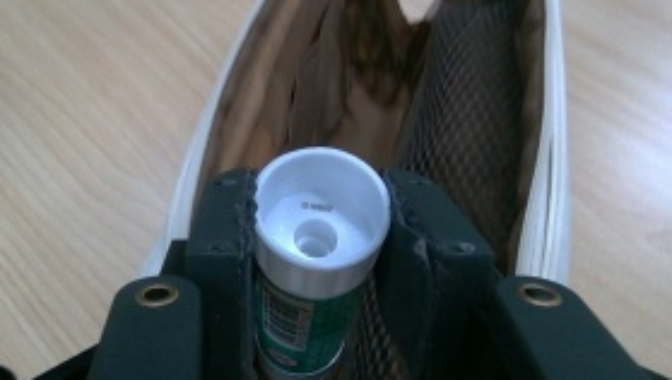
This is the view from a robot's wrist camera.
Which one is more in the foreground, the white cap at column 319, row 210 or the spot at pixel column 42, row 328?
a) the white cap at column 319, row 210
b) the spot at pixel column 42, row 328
a

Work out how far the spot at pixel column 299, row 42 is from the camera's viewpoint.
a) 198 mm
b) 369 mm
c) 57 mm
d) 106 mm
a

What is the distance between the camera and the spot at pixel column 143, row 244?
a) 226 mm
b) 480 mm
a

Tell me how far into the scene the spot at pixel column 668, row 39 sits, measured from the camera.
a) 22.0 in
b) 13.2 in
b

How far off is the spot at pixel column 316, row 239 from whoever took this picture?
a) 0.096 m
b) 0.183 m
a

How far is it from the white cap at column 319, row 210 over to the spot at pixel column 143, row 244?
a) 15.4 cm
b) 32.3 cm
a

